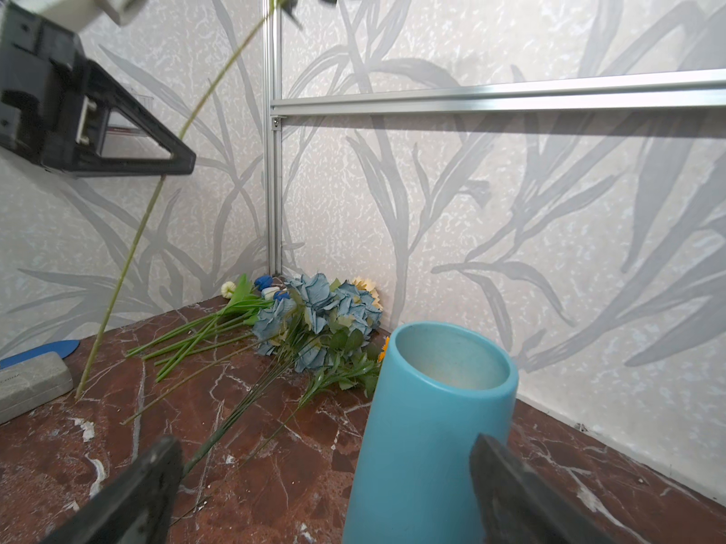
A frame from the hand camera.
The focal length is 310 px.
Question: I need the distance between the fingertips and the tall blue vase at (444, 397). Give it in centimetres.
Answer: 8.5

